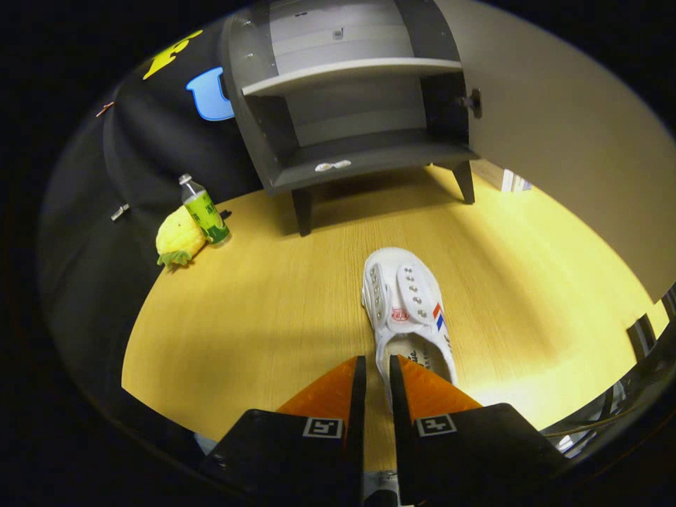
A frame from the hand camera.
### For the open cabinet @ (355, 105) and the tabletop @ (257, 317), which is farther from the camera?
The open cabinet.

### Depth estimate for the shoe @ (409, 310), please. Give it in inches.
7.2 inches.

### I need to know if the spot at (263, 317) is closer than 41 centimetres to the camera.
Yes.

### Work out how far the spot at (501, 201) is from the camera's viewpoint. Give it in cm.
36.1 centimetres.

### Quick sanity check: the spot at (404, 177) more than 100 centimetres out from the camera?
No.

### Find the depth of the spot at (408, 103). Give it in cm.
42.4 centimetres.

